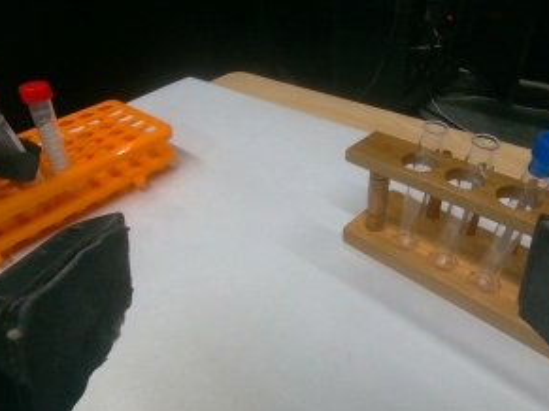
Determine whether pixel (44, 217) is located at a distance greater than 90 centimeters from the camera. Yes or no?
no
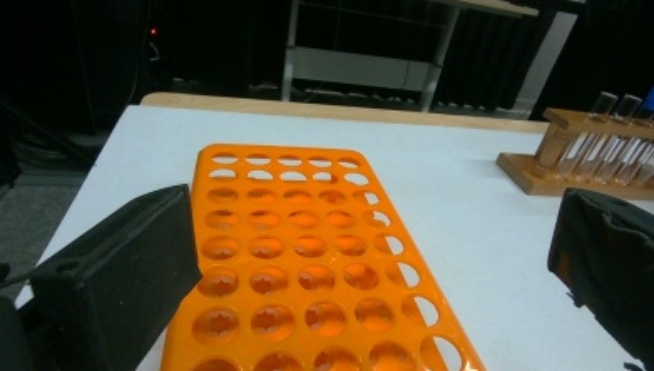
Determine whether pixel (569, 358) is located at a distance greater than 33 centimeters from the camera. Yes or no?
no
